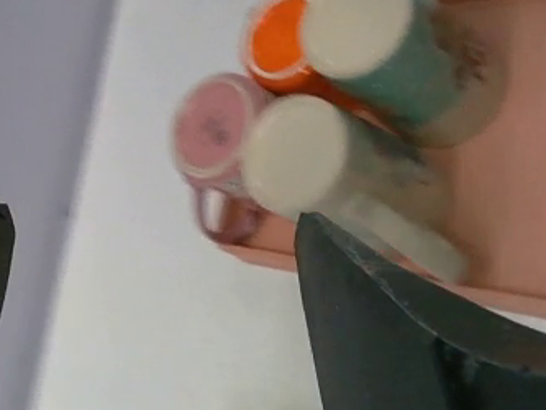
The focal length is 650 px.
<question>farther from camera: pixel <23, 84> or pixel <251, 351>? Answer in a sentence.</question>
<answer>That's pixel <23, 84>.</answer>
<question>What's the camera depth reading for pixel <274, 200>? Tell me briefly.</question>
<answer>Around 0.395 m.</answer>
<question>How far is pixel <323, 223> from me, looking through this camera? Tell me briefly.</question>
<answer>Approximately 0.136 m.</answer>
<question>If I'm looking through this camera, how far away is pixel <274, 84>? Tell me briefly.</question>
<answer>Estimated at 0.485 m.</answer>
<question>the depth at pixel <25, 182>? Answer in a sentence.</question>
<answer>It's roughly 0.694 m from the lens.</answer>
